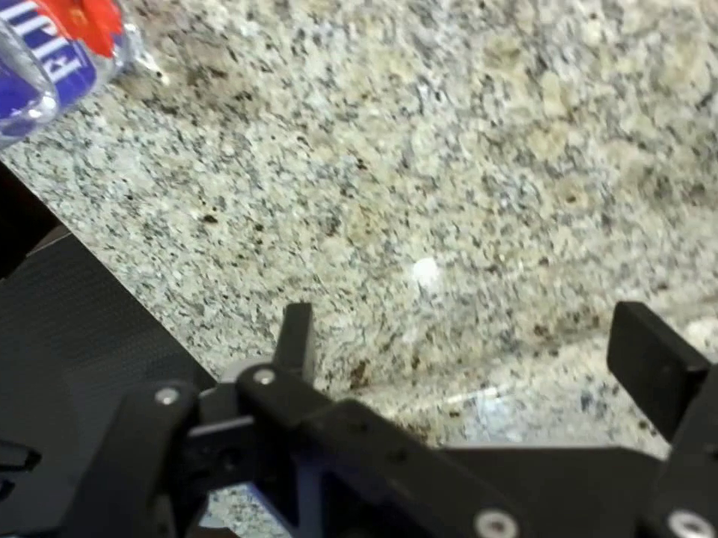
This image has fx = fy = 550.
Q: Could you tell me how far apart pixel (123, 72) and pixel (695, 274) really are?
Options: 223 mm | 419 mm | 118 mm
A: 419 mm
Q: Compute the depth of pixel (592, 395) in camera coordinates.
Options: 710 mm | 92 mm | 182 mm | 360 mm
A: 360 mm
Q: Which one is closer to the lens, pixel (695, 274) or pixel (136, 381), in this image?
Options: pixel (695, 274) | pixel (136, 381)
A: pixel (695, 274)
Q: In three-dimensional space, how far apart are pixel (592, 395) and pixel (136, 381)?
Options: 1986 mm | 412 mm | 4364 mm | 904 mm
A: 1986 mm
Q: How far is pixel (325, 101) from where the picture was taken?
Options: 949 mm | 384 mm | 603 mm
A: 384 mm
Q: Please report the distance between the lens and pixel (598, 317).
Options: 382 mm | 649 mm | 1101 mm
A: 382 mm
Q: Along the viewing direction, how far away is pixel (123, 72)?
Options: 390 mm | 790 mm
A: 390 mm
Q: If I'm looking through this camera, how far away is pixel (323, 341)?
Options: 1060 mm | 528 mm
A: 528 mm
